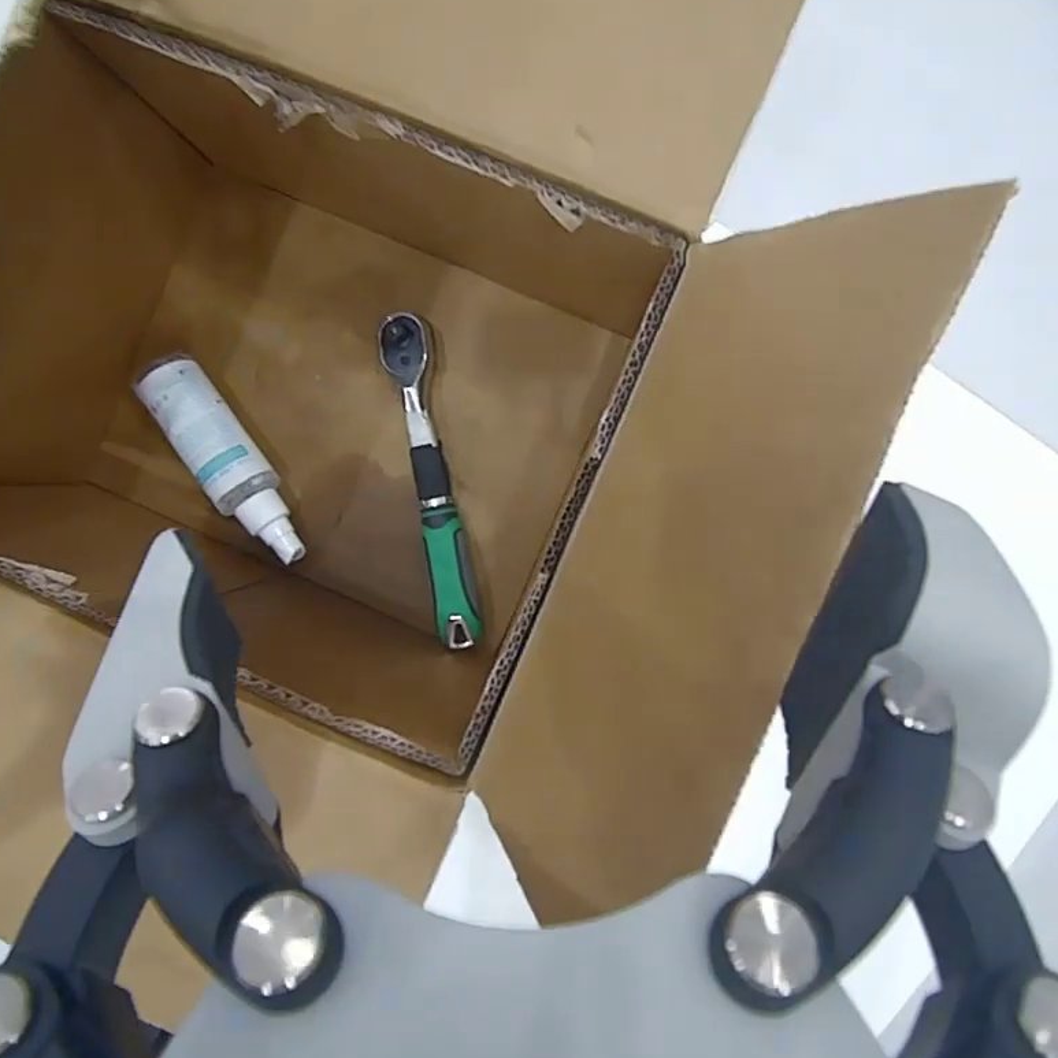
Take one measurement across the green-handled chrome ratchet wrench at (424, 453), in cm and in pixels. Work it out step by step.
True size ≈ 20.1 cm
Opposite edges: (398, 312), (461, 647)
Apparent size = √((461 − 398)² + (647 − 312)²) = 341 px
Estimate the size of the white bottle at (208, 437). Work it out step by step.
True size ≈ 13.7 cm
Opposite edges: (156, 362), (295, 560)
Apparent size = √((295 − 156)² + (560 − 362)²) = 242 px
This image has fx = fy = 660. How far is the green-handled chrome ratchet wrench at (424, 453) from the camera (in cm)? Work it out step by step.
Depth = focal length × true size / apparent size = 660 × 20.1 / 341 = 38.9 cm
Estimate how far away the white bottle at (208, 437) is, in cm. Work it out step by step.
Depth = focal length × true size / apparent size = 660 × 13.7 / 242 = 37.4 cm
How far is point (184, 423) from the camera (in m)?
0.364
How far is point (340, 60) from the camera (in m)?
0.243
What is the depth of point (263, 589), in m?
0.370
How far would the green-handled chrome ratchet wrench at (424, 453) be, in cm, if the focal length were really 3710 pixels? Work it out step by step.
Depth = focal length × true size / apparent size = 3710 × 20.1 / 341 = 218.7 cm
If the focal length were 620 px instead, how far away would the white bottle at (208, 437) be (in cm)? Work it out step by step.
Depth = focal length × true size / apparent size = 620 × 13.7 / 242 = 35.1 cm
